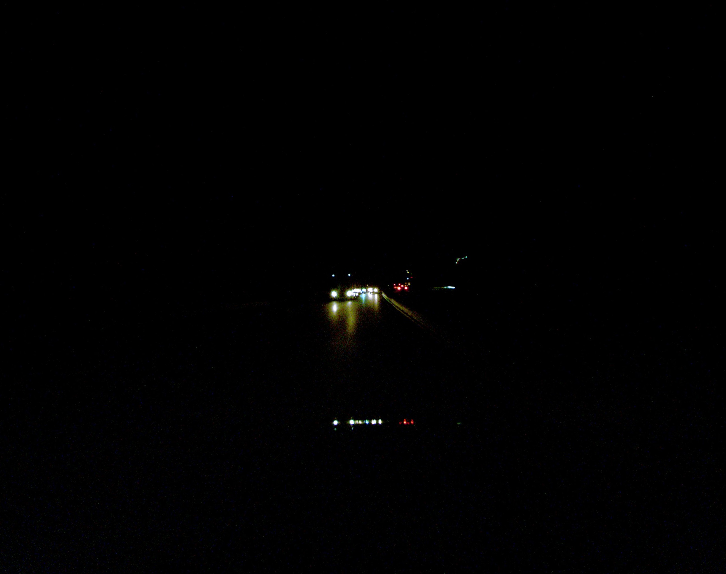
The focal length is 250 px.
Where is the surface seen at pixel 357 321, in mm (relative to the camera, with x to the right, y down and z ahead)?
(-336, 1505, 12376)

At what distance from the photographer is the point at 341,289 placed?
31.0m

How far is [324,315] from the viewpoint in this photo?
15.5 meters

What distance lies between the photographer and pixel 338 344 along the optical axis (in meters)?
7.52

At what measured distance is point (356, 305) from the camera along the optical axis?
884 inches

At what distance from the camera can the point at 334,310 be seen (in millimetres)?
18009

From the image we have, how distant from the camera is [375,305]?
74.5 ft

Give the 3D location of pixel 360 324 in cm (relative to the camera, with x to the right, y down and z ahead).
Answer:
(-19, 152, 1128)

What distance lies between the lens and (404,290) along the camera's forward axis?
51791 mm

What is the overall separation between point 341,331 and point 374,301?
18684 millimetres

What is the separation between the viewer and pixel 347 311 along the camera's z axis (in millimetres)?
16912

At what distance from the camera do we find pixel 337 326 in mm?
10827

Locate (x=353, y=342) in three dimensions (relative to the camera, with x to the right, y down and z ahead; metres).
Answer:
(-0.31, 1.57, 7.56)

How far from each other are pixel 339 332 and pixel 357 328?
97cm

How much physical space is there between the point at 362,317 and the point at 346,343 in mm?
5789

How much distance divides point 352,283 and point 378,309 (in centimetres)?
1307
